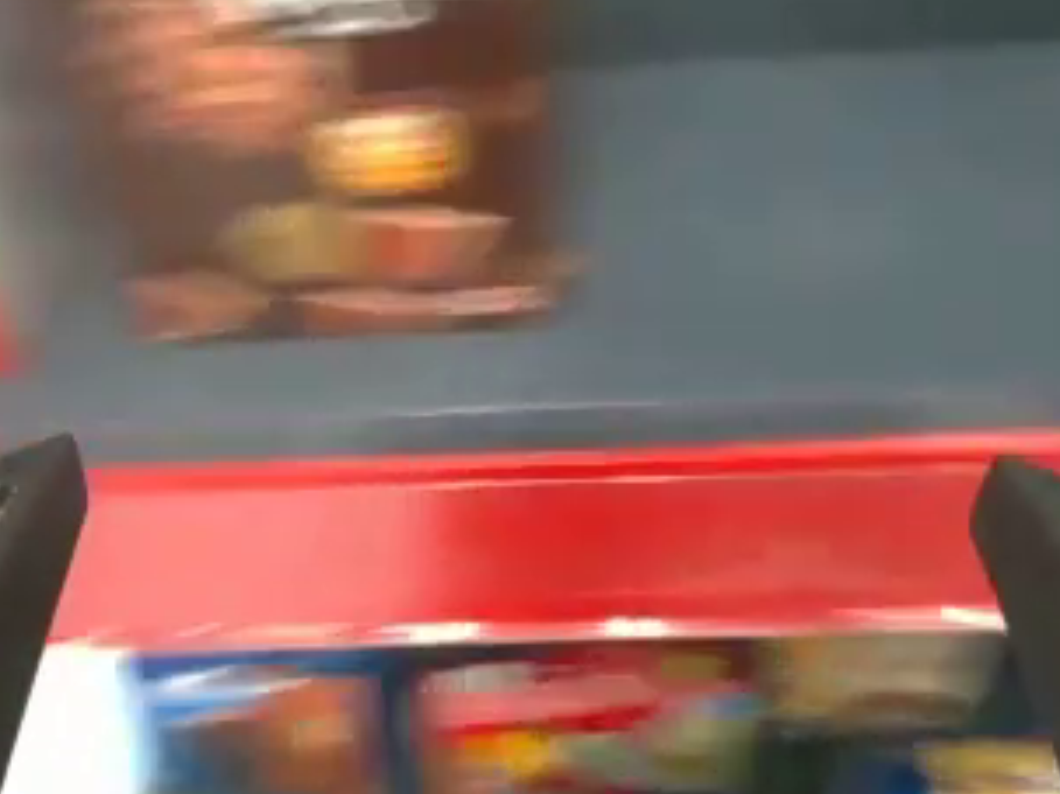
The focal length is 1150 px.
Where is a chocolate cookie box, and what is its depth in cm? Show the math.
Position in the image: (302, 47)
Edge pixels: (79, 129), (547, 110)
Span in the image = √((547 - 79)² + (129 - 110)²) = 468 px
Real span ≈ 8.0 cm
Distance from the camera = focal length × real span / span in the image = 1150 × 8.0 / 468 = 19.7 cm
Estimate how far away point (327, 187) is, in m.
0.205
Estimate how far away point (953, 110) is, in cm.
27.0
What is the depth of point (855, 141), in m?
0.265
